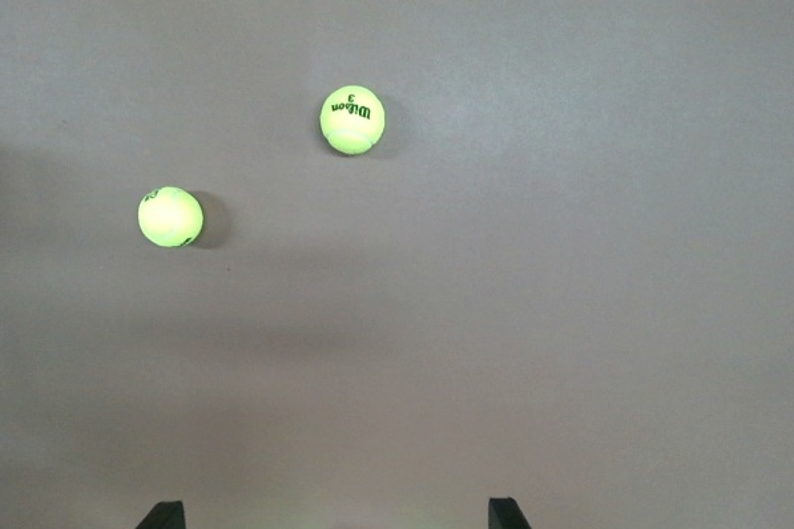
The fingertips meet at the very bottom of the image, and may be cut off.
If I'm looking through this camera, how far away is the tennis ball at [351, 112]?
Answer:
52.0 centimeters
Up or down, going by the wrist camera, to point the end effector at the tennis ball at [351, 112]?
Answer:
up
